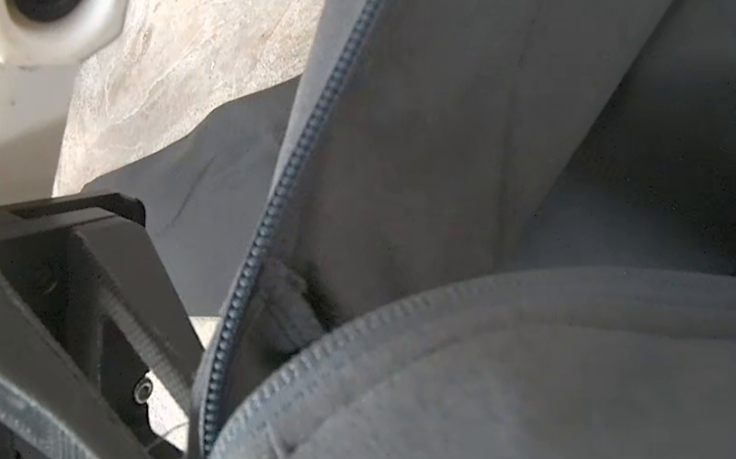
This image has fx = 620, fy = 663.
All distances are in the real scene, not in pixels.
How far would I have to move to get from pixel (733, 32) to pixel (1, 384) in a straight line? 23.5 cm
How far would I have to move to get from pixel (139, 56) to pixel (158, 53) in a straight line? 3.0 cm
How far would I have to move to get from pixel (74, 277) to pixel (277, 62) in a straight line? 29.2 cm
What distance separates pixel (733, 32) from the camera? 22.9 cm
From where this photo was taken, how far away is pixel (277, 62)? 40.6 cm
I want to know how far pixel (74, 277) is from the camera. 13.7 cm
